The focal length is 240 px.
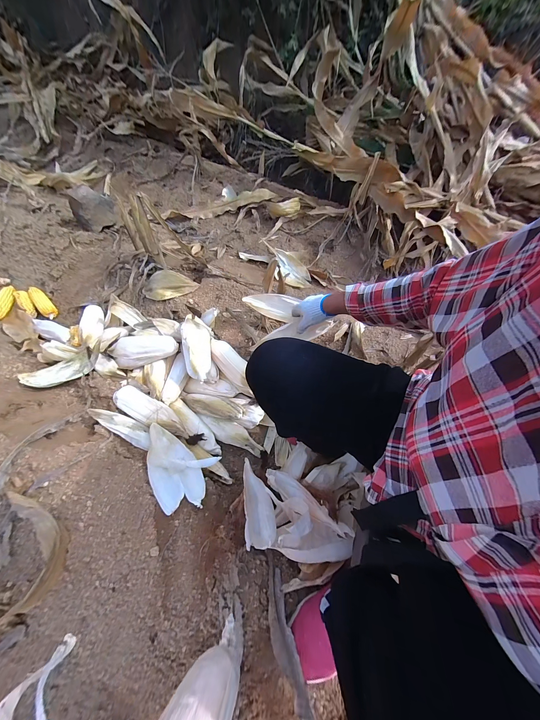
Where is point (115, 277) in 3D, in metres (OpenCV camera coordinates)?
(-0.591, -0.315, 0.947)

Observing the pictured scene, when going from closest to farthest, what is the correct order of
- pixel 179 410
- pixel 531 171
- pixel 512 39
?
pixel 179 410
pixel 531 171
pixel 512 39

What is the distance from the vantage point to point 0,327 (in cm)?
87.3

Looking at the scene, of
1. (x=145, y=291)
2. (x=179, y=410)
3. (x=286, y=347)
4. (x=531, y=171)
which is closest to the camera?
(x=286, y=347)

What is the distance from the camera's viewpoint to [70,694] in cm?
45.4

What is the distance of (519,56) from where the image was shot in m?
1.068

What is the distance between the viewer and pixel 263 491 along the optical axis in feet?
1.794

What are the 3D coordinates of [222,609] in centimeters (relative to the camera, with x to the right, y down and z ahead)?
(-8.5, 44.9, 43.3)

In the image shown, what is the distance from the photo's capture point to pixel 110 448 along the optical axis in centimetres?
60.6

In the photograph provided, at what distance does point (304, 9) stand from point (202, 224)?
3.978ft

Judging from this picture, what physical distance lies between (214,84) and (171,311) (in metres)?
1.247

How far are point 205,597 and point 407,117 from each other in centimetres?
199.2

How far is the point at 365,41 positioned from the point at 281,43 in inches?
19.40

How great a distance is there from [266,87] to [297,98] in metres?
0.178

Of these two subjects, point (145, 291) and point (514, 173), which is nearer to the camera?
point (145, 291)

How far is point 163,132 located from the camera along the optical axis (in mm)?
1498

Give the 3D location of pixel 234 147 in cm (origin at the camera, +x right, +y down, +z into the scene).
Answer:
(-23.8, -145.7, 168.0)

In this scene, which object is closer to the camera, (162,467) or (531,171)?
(162,467)

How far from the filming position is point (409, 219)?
1.002m

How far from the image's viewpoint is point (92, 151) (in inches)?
60.11

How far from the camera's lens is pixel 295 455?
61.8 centimetres

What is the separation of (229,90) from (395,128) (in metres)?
0.988

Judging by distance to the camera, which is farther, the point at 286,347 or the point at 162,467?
the point at 162,467
